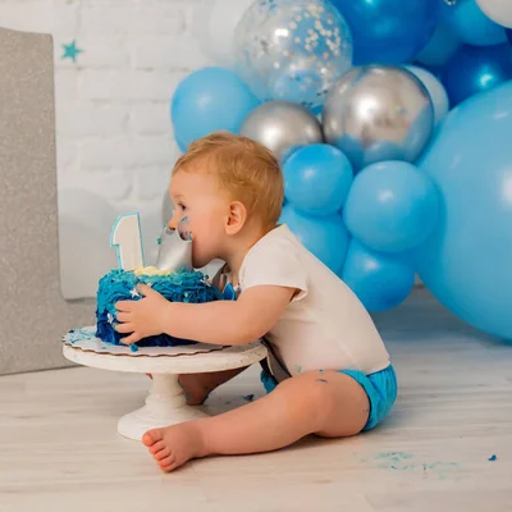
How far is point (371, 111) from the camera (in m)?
2.23
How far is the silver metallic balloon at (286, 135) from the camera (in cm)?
228.9
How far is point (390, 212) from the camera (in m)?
2.21
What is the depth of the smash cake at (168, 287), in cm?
166.0
